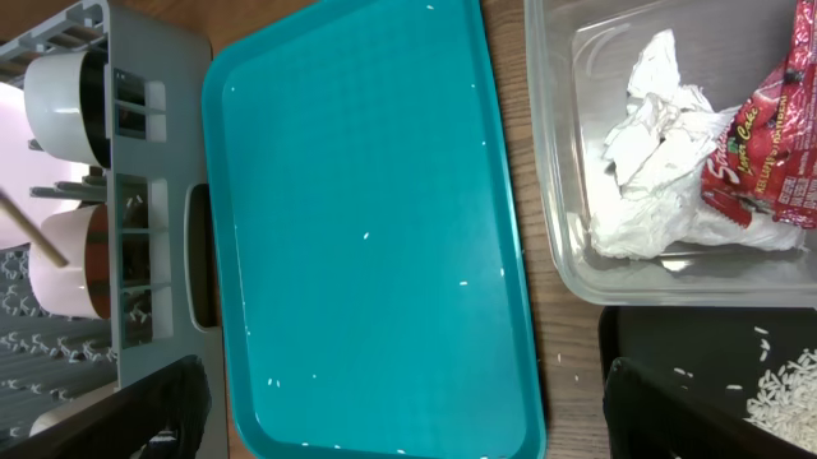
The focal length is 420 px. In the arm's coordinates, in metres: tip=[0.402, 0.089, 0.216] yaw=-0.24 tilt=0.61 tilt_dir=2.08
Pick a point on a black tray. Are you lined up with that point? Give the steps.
Black tray: pixel (691, 338)
Where the gripper would land if it went straight down: (539, 279)
Error right in the image: about 0.091 m
Error up in the image: about -0.031 m
Image right, in the arm's axes = (cos(yaw), sin(yaw)) = (cos(-0.24), sin(-0.24)) = (0.971, -0.238)
Image up, in the arm's axes = (-sin(yaw), cos(yaw)) = (0.238, 0.971)
Move = error right * image right + error up * image up = 0.091 * (0.971, -0.238) + (-0.031) * (0.238, 0.971) = (0.081, -0.052) m
Target = tip + move = (0.402, 0.089) + (0.081, -0.052) = (0.483, 0.037) m
Length of the move = sqrt(0.081^2 + (-0.052)^2) = 0.096 m
Lined up (within 0.02 m)? 0.096 >= 0.02, so no
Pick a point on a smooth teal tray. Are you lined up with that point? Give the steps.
Smooth teal tray: pixel (358, 191)
Where the gripper would land if it went straight down: (539, 279)
Error right in the image: about -0.152 m
Error up in the image: about 0.068 m
Image right, in the arm's axes = (cos(yaw), sin(yaw)) = (cos(-0.24), sin(-0.24)) = (0.971, -0.238)
Image up, in the arm's axes = (-sin(yaw), cos(yaw)) = (0.238, 0.971)
Move = error right * image right + error up * image up = -0.152 * (0.971, -0.238) + 0.068 * (0.238, 0.971) = (-0.131, 0.102) m
Target = tip + move = (0.402, 0.089) + (-0.131, 0.102) = (0.271, 0.191) m
Length of the move = sqrt((-0.131)^2 + 0.102^2) = 0.166 m
Lined up (within 0.02 m)? 0.166 >= 0.02, so no
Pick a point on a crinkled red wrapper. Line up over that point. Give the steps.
Crinkled red wrapper: pixel (766, 145)
Where the gripper would land if it went straight down: (539, 279)
Error right in the image: about 0.116 m
Error up in the image: about 0.078 m
Image right, in the arm's axes = (cos(yaw), sin(yaw)) = (cos(-0.24), sin(-0.24)) = (0.971, -0.238)
Image up, in the arm's axes = (-sin(yaw), cos(yaw)) = (0.238, 0.971)
Move = error right * image right + error up * image up = 0.116 * (0.971, -0.238) + 0.078 * (0.238, 0.971) = (0.131, 0.048) m
Target = tip + move = (0.402, 0.089) + (0.131, 0.048) = (0.533, 0.137) m
Length of the move = sqrt(0.131^2 + 0.048^2) = 0.140 m
Lined up before moving (within 0.02 m)? 0.140 >= 0.02, so no
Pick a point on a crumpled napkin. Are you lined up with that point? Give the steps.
Crumpled napkin: pixel (658, 152)
Where the gripper would land if it went straight down: (539, 279)
Error right in the image: about 0.068 m
Error up in the image: about 0.076 m
Image right, in the arm's axes = (cos(yaw), sin(yaw)) = (cos(-0.24), sin(-0.24)) = (0.971, -0.238)
Image up, in the arm's axes = (-sin(yaw), cos(yaw)) = (0.238, 0.971)
Move = error right * image right + error up * image up = 0.068 * (0.971, -0.238) + 0.076 * (0.238, 0.971) = (0.084, 0.058) m
Target = tip + move = (0.402, 0.089) + (0.084, 0.058) = (0.486, 0.147) m
Length of the move = sqrt(0.084^2 + 0.058^2) = 0.102 m
Lined up (within 0.02 m)? 0.102 >= 0.02, so no
